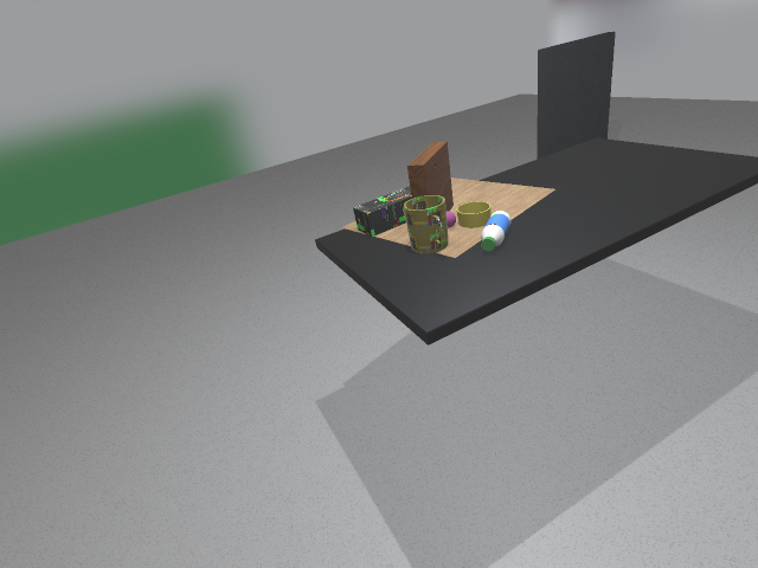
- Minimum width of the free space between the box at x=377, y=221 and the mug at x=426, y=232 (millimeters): 119 millimeters
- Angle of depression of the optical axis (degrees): 29°
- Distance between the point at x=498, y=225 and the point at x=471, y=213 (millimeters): 198 millimeters
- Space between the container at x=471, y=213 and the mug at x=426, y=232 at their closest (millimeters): 71 millimeters
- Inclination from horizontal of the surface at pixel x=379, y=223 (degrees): 90°
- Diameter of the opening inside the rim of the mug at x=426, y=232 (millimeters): 88 millimeters
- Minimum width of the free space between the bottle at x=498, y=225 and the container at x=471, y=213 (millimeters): 30 millimeters
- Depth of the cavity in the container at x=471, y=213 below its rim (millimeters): 36 millimeters
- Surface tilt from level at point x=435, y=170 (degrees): 90°
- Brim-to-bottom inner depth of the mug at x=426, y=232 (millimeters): 108 millimeters
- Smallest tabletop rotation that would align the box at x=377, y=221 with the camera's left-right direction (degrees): 32°
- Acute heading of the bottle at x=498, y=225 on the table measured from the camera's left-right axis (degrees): 65°
